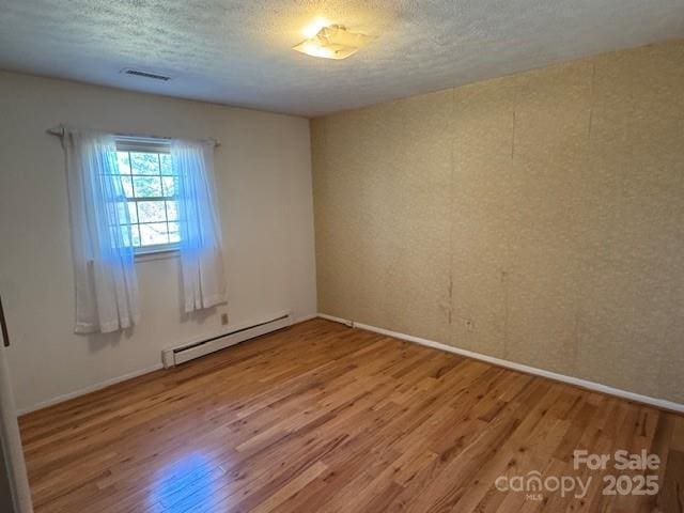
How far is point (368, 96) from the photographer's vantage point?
3537mm

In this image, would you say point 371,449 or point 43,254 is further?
point 43,254

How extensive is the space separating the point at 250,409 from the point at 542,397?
7.02 feet

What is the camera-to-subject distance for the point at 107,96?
3.01 metres

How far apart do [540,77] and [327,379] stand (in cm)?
290

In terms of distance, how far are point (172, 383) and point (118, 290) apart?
2.94ft

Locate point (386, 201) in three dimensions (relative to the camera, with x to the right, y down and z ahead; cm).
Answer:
(46, -58, 395)

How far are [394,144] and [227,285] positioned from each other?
7.33ft

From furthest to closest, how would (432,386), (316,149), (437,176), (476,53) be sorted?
(316,149), (437,176), (432,386), (476,53)

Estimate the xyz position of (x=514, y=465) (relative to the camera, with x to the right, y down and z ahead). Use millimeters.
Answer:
(952, 1153, 2080)

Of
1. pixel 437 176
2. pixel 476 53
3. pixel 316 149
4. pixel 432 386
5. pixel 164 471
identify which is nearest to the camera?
pixel 164 471

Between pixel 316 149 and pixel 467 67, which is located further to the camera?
pixel 316 149

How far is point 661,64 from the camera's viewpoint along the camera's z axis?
2.39 metres

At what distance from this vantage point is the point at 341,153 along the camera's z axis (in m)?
4.28

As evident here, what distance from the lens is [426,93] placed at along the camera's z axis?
3475 millimetres

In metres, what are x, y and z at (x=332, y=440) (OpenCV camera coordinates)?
(-0.06, 1.14, 2.34)

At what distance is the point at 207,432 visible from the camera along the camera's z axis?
2480 millimetres

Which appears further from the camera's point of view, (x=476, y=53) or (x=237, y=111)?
(x=237, y=111)

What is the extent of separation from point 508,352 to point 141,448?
287 cm

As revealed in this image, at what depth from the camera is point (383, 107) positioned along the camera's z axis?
3.82 m

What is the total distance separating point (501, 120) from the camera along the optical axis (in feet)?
10.1

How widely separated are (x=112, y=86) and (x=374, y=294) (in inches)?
121

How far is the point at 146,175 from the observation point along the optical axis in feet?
10.8
